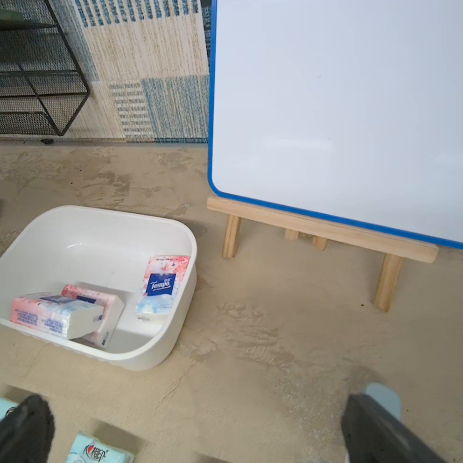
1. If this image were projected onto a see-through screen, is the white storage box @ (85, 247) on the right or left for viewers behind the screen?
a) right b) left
a) right
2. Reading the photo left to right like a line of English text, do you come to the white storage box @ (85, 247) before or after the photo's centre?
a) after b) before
b) before
